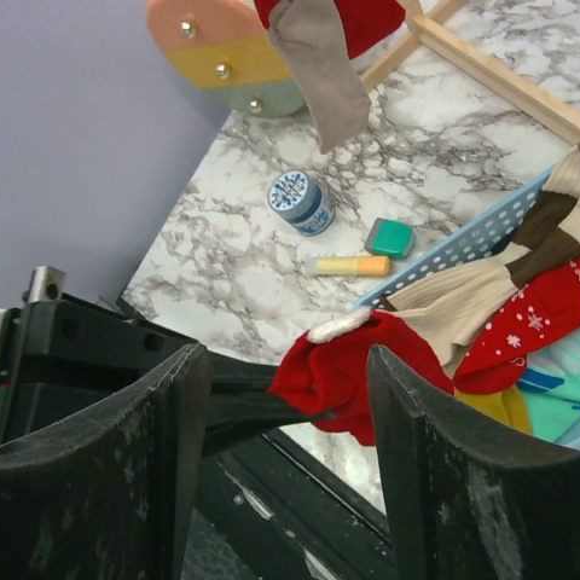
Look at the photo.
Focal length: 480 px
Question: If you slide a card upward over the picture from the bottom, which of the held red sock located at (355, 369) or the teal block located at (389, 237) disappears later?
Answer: the teal block

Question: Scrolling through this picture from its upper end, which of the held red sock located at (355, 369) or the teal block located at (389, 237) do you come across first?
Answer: the teal block

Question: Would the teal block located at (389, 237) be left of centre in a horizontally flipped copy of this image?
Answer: yes

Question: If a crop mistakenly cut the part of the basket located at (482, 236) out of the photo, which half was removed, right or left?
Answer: right

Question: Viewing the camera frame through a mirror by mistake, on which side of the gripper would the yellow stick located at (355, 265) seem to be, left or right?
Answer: left

